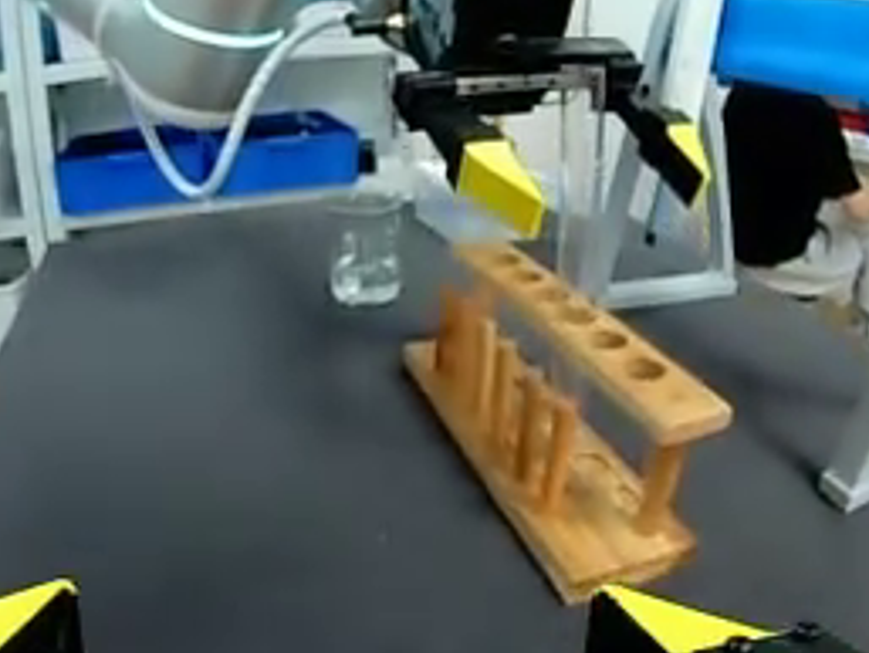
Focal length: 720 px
Operator: Nudging the blue bar so it sits nearer the image's vertical centre line means moving it which way, left or right?
Robot: left
Operator: If this photo were placed immediately to the left of another photo, would the blue bar be closer to the join than to this photo's outer edge?
Robot: yes
